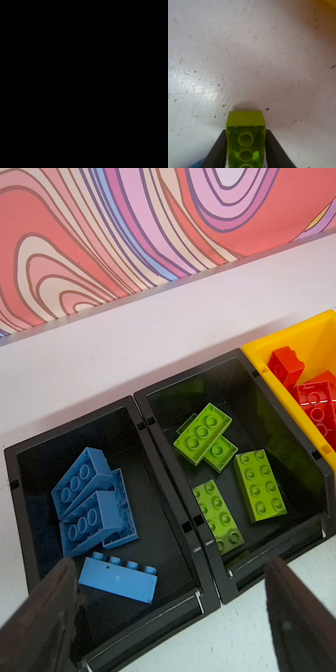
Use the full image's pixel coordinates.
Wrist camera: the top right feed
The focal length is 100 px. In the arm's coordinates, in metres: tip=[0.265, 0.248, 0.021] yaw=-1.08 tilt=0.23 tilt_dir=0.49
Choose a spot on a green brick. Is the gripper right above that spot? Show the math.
Green brick: at (245, 121)
Going straight down, the gripper lands at: (243, 135)
Offset right in the picture ~ 0.002 m
Offset up in the picture ~ 0.018 m
Picture right, in the arm's axes = (cos(yaw), sin(yaw)) = (cos(-1.08), sin(-1.08)) = (0.471, -0.882)
Picture up, in the arm's axes = (-sin(yaw), cos(yaw)) = (0.882, 0.471)
Move = offset right * picture right + offset up * picture up = 0.002 * (0.471, -0.882) + 0.018 * (0.882, 0.471) = (0.017, 0.007) m
Target = tip + move = (0.265, 0.248) + (0.017, 0.007) = (0.282, 0.255) m
Length of the move = sqrt(0.017**2 + 0.007**2) = 0.018 m
Lined up (within 0.02 m)? 0.018 < 0.02, so yes
